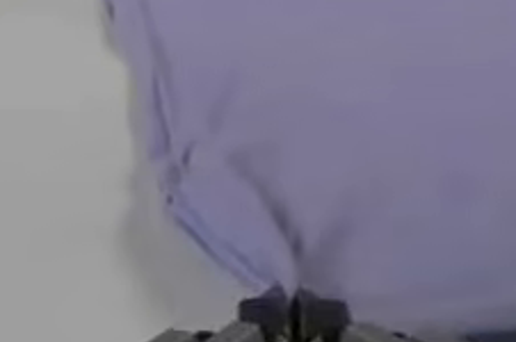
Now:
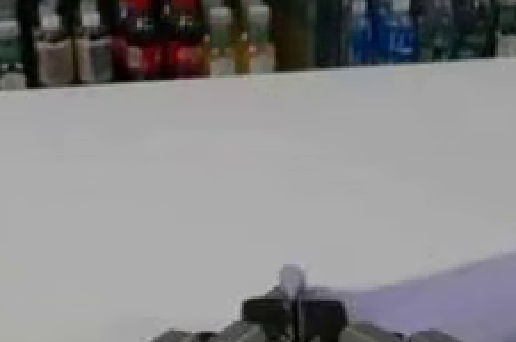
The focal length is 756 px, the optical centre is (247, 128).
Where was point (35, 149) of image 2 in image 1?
out of view
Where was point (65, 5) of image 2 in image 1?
out of view
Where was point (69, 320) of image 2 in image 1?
[1, 16]
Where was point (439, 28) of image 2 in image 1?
out of view
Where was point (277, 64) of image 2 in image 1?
out of view
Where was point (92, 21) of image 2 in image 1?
out of view
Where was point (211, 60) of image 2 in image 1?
out of view
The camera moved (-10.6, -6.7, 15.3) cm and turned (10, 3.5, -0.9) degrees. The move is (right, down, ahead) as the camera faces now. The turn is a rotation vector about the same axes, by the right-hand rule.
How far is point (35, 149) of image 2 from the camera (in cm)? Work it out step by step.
In image 1: out of view, so can't triangulate
Depth ≈ 41.4 cm
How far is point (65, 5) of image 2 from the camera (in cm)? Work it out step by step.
In image 1: out of view, so can't triangulate
Depth ≈ 136.4 cm
